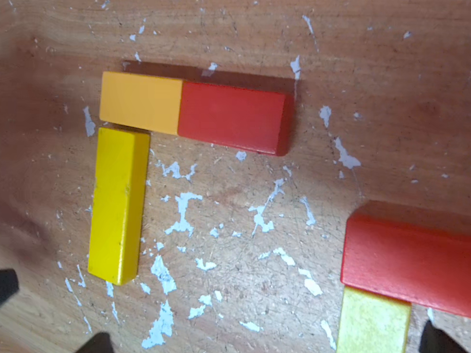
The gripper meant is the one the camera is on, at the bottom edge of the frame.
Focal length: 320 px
### Is the red top block seen at x=419, y=267 leftwards compared to the claw?
[A] Yes
[B] No
B

